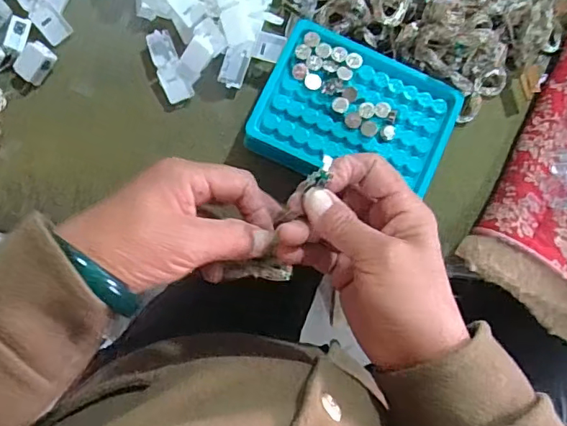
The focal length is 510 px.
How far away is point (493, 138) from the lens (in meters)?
0.394

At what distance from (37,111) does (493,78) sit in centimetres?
34.4

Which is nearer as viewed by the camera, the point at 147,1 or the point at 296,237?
the point at 296,237

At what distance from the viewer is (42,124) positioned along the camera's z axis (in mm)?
371

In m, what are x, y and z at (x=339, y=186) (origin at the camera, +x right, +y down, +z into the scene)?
(0.033, -0.016, 0.297)

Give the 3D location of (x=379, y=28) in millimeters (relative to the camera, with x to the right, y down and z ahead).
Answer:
(71, -137, 379)

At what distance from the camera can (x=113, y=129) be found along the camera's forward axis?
37.9 cm

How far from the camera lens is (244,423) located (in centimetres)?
22.5

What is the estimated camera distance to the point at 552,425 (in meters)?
0.260

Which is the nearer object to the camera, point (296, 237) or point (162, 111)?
point (296, 237)

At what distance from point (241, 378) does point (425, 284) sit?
0.111 m

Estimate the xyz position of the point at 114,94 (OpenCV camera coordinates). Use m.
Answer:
(-0.126, -0.088, 0.381)

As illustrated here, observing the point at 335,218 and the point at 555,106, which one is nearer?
the point at 335,218

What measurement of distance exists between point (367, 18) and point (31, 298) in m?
0.277

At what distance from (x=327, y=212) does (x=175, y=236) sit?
0.085m

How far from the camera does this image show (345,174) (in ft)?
0.976

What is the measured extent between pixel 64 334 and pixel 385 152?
0.754 feet

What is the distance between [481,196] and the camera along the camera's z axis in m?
0.383

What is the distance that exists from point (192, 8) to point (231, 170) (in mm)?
142

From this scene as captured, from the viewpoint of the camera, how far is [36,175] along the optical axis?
1.196ft

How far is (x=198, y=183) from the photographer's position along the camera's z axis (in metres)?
0.286
